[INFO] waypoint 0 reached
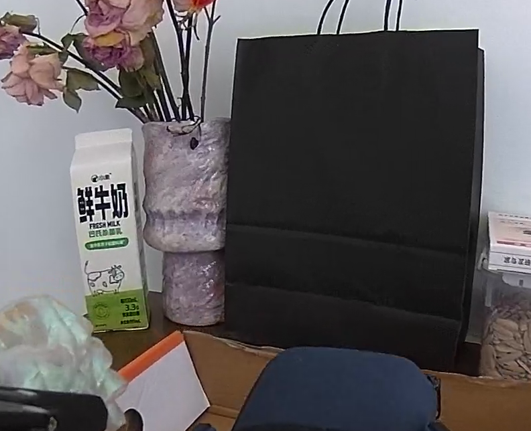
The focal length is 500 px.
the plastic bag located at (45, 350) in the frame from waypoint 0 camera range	171 millimeters
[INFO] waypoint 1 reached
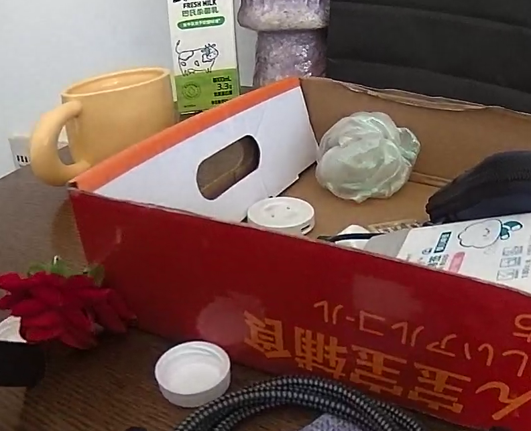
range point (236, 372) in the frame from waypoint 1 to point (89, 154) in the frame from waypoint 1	263 millimeters
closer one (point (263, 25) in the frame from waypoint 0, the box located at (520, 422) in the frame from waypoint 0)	The box located at (520, 422) in the frame from waypoint 0
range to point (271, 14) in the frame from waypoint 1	517 millimeters
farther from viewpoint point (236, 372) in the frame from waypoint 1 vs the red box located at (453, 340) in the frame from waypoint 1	Point (236, 372) in the frame from waypoint 1
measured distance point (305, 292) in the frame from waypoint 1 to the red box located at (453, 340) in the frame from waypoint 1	50 millimeters
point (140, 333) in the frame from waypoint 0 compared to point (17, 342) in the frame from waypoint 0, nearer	Point (17, 342) in the frame from waypoint 0
